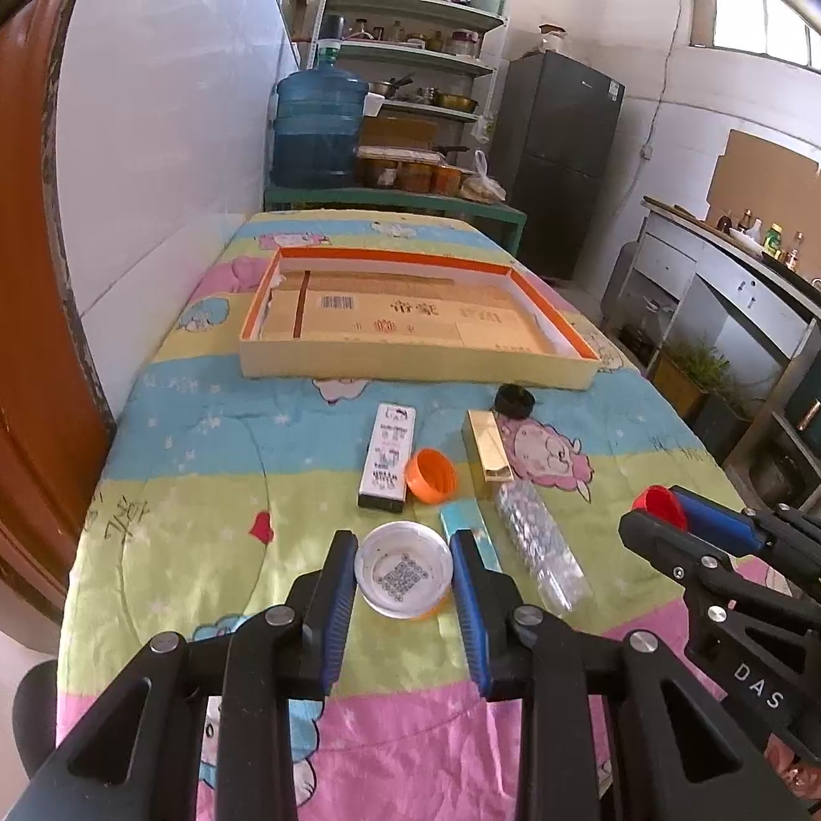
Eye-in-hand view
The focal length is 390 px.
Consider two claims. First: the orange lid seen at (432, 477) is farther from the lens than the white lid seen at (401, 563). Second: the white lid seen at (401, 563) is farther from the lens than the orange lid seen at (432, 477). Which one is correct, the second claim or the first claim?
The first claim.
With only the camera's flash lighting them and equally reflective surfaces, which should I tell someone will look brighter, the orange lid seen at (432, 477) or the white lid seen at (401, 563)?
The white lid.
